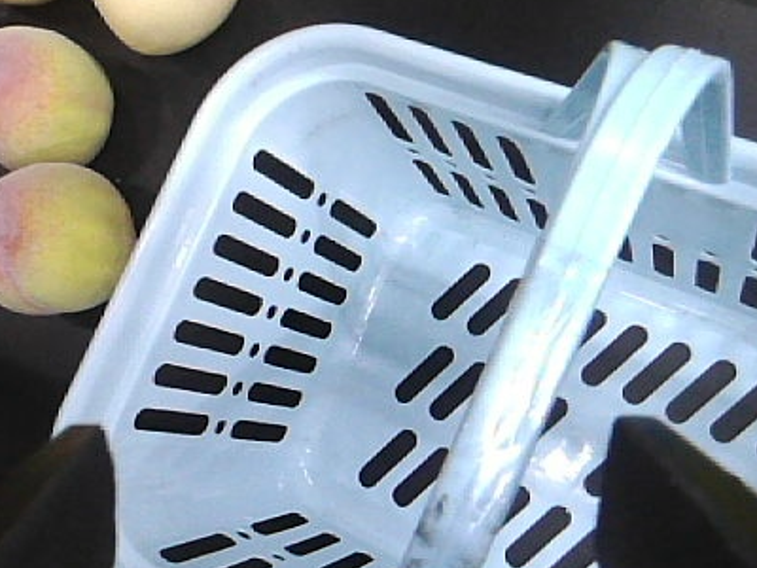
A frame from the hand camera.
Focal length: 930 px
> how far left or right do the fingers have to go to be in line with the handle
5.0 centimetres to the right or so.
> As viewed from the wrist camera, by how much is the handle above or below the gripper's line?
Should be 3.5 centimetres up.
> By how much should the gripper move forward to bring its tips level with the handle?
6.5 centimetres in the pointing direction.
